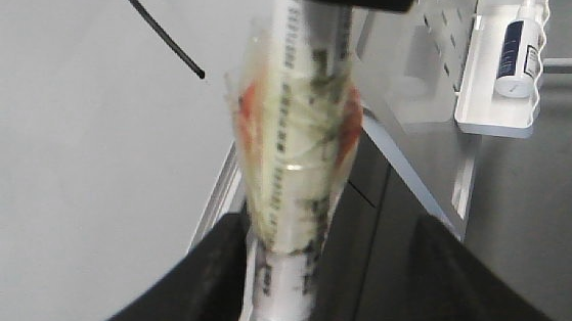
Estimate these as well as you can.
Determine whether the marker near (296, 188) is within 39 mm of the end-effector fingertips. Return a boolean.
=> True
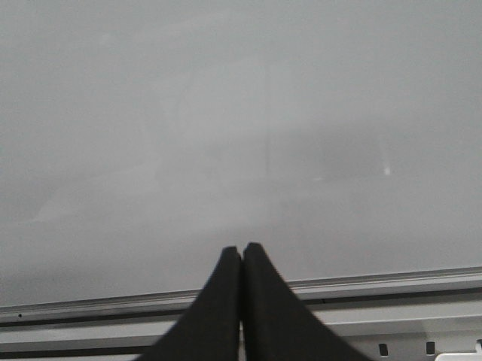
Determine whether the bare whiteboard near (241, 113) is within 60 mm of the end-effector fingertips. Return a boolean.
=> False
